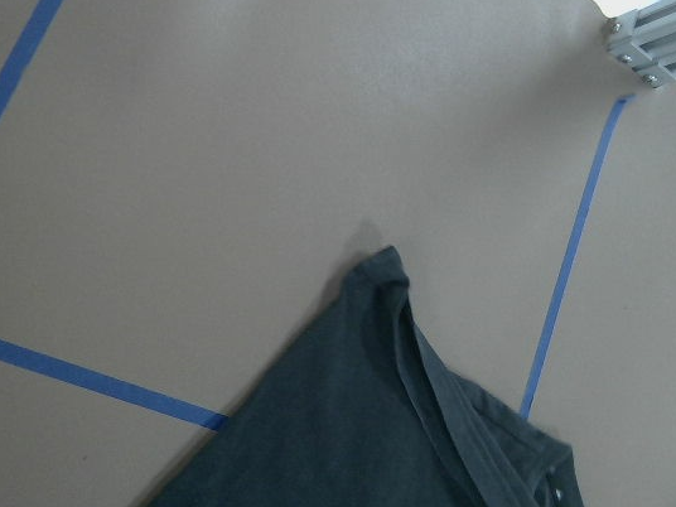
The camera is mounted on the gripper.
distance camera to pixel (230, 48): 35 centimetres
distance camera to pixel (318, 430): 36 centimetres
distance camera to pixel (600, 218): 48 centimetres
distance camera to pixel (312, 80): 38 centimetres
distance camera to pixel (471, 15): 43 centimetres
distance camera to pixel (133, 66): 33 centimetres
